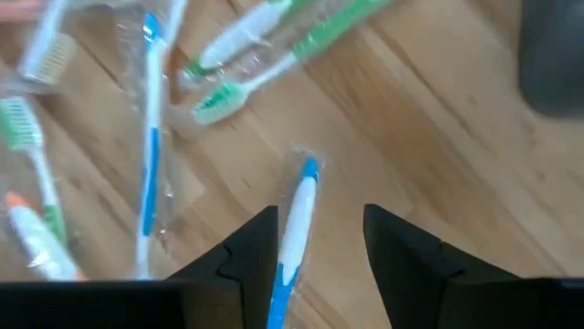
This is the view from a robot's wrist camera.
In the end effector's frame, where vertically is the green toothbrush at (225, 100) compared with the gripper's line of pointing? Reply in plain English.
The up/down move of the end effector in its own frame that lines it up with the green toothbrush at (225, 100) is 0.031 meters up.

How should the TCP move, along its own three axes, to reach the blue-and-white toothbrush at (295, 240)? Reply in plain English.
Expressed in the hand's own frame, the displacement to the blue-and-white toothbrush at (295, 240) is 0.012 meters left, 0.042 meters down and 0.043 meters forward.

Depth reading at the green toothbrush at (225, 100)? Reply in plain English.
The green toothbrush at (225, 100) is at a depth of 0.162 meters.

Does the green toothbrush at (225, 100) lie left or right of the jaws? Reply in plain English.
To grasp the green toothbrush at (225, 100), the jaws have to slide left.

